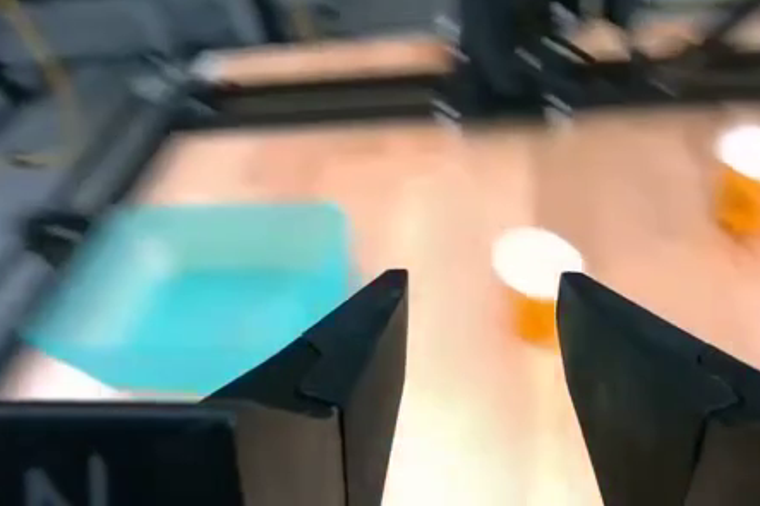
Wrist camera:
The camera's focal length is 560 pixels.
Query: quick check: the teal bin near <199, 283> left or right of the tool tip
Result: left
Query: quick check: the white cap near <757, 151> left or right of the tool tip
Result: right
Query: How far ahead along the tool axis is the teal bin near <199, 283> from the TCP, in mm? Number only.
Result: 301
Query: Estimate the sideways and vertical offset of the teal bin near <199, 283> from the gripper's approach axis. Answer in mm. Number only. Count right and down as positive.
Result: -202, 159
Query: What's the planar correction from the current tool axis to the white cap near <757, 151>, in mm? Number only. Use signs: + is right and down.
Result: 212, 42
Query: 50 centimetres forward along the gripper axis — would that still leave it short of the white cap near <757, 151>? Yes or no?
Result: No.
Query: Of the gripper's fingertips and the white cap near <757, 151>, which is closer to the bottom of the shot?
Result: The gripper's fingertips.
